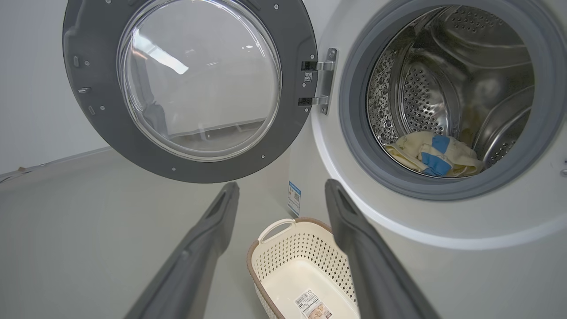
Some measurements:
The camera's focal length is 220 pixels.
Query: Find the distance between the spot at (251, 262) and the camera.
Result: 0.453 m.
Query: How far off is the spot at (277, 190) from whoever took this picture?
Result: 0.901 m.
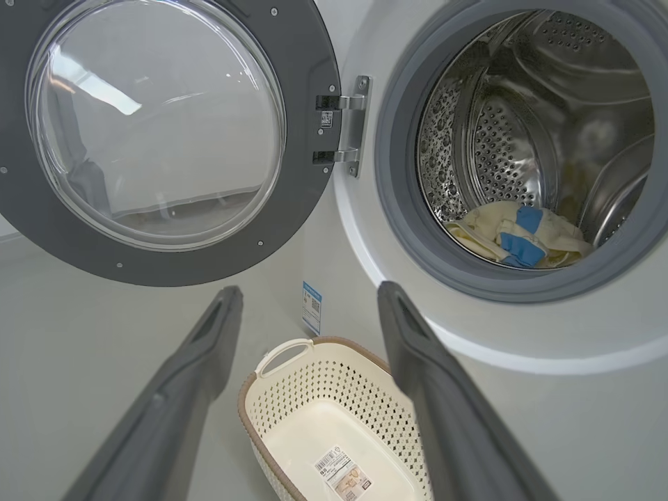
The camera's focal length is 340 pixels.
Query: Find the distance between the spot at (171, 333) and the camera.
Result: 0.750 m.
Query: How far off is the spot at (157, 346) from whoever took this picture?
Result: 0.719 m.
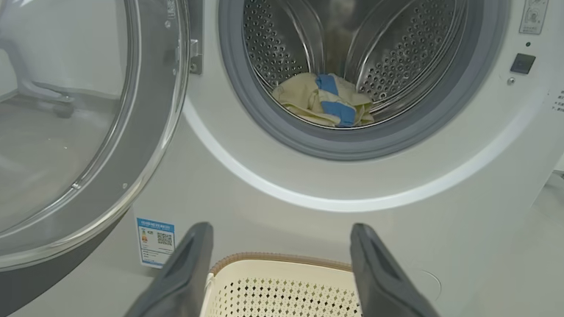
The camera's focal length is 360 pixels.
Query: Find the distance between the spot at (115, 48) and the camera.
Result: 0.311 m.
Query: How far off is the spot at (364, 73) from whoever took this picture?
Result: 0.825 m.
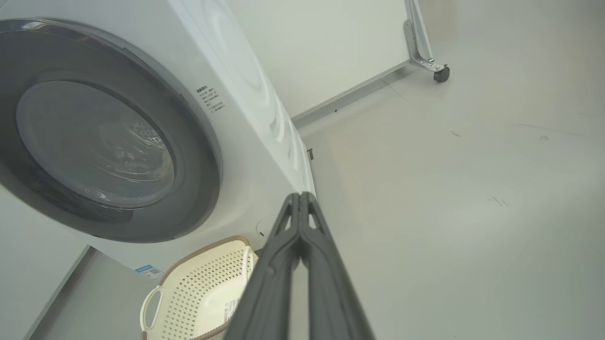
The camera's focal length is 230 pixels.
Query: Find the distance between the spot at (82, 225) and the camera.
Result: 0.532 m.
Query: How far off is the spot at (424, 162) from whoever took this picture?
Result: 0.684 m.
